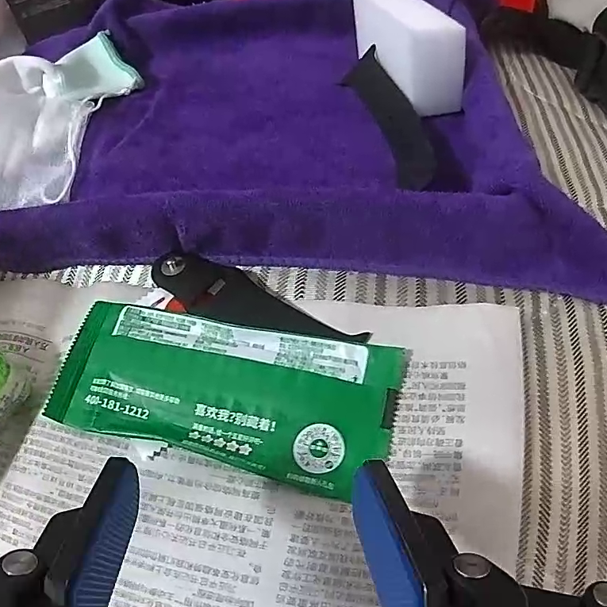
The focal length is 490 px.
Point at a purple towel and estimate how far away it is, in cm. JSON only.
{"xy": [260, 171], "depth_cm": 22.6}
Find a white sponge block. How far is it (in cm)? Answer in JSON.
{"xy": [411, 44], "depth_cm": 18.9}
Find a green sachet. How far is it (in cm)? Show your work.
Position in the image: (228, 393)
Endpoints: (209, 459), (240, 326)
Span in the image = √((240 − 209)² + (459 − 326)²) = 137 px
True span ≈ 5.1 cm
Distance from the camera = focal length × true span / span in the image = 490 × 5.1 / 137 = 18.2 cm
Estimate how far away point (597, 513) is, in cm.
12.5
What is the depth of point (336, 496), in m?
0.148
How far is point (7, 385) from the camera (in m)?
0.181
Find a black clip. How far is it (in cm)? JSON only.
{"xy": [228, 290], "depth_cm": 19.3}
